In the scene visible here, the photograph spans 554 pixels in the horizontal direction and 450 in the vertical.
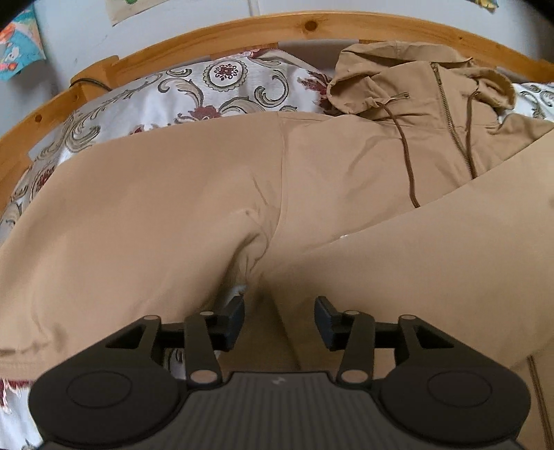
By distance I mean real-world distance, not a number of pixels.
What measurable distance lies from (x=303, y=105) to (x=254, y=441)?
1.239 feet

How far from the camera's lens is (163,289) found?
0.586ft

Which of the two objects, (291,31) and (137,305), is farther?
(291,31)

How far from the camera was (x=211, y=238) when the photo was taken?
0.209 metres

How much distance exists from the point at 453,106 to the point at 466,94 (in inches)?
1.94

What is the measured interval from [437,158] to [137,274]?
337 mm

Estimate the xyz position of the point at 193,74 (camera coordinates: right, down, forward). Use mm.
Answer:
(-121, -235, 296)

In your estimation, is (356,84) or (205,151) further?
(356,84)

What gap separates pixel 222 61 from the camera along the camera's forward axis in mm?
317

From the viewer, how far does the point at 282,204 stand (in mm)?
254

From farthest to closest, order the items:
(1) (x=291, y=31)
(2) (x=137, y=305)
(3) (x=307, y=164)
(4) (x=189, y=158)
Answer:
(1) (x=291, y=31) → (3) (x=307, y=164) → (4) (x=189, y=158) → (2) (x=137, y=305)

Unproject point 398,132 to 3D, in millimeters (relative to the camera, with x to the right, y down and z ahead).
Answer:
(151, -136, 280)

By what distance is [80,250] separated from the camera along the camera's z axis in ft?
0.579

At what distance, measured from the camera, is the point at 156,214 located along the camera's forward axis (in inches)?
8.29

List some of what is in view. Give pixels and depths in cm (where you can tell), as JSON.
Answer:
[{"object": "folded panel", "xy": [433, 249]}, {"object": "curved wooden bed rail", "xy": [215, 38], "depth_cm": 32.2}, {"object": "tan hooded zip jacket", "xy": [194, 194], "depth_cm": 23.0}]

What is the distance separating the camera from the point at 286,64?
0.339 meters

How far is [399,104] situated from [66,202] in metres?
0.402

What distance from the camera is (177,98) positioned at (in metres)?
0.273
